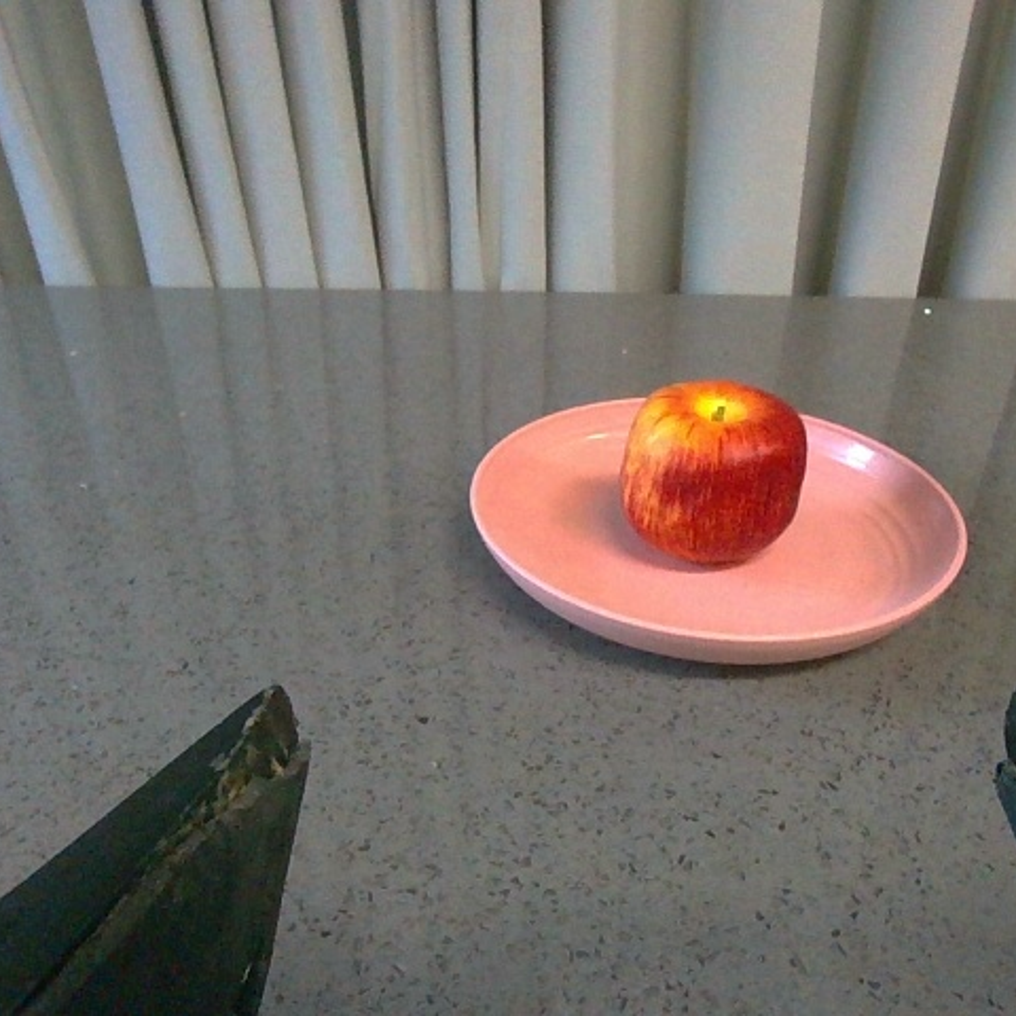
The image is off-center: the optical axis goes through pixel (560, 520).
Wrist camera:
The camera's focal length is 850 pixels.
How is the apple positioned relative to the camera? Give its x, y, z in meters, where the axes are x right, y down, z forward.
0.054, -0.017, 0.299
